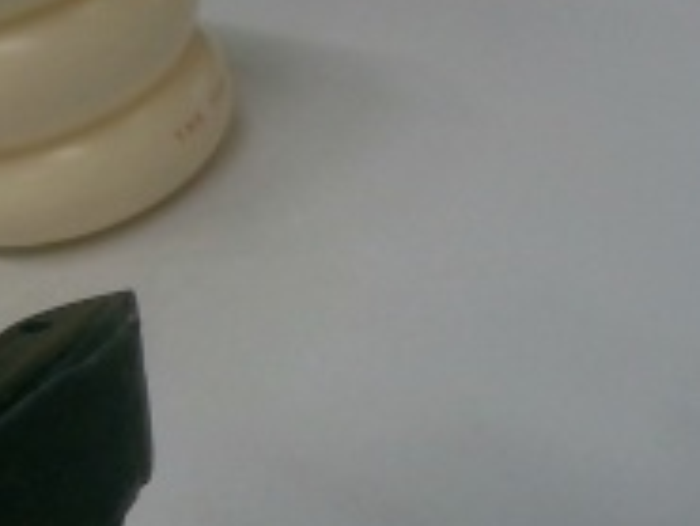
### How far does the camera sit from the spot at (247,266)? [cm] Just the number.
22.6

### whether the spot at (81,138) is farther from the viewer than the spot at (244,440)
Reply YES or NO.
YES

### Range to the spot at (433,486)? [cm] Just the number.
16.5

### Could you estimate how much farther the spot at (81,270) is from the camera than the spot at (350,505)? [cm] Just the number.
7.3

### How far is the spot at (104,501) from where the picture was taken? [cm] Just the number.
8.2

